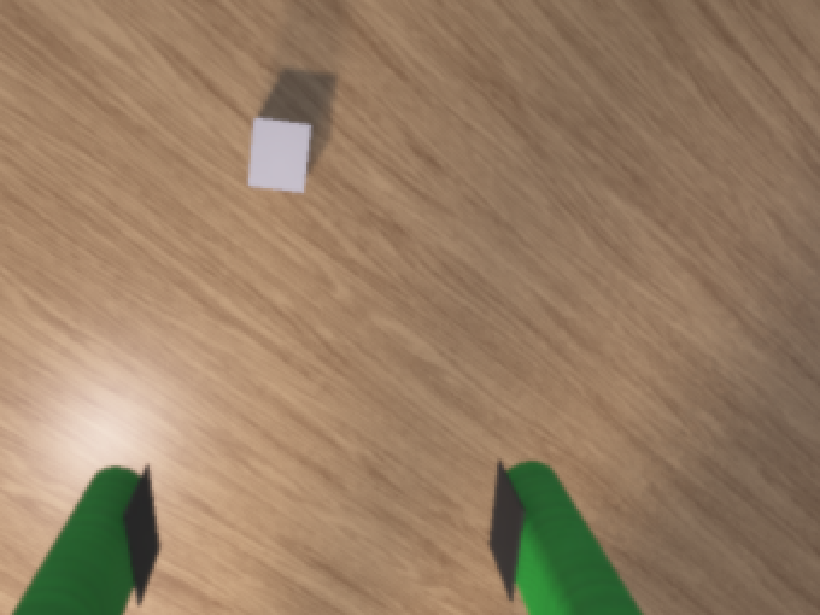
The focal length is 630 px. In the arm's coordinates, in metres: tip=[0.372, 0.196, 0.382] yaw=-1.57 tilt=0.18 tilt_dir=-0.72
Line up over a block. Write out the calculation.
Block: pixel (278, 155)
Where the gripper would land: (270, 288)
Offset right in the image ~ 0.005 m
Offset up in the image ~ 0.080 m
Image right, in the arm's axes = (cos(yaw), sin(yaw)) = (cos(-1.57), sin(-1.57)) = (0.001, -1.000)
Image up, in the arm's axes = (-sin(yaw), cos(yaw)) = (1.000, 0.001)
Move = offset right * image right + offset up * image up = 0.005 * (0.001, -1.000) + 0.080 * (1.000, 0.001) = (0.080, -0.005) m
Target = tip + move = (0.372, 0.196) + (0.080, -0.005) = (0.452, 0.191) m
Distance to move = sqrt(0.080**2 + (-0.005)**2) = 0.080 m
Lined up to begin with (within 0.02 m)? 0.080 >= 0.02, so no
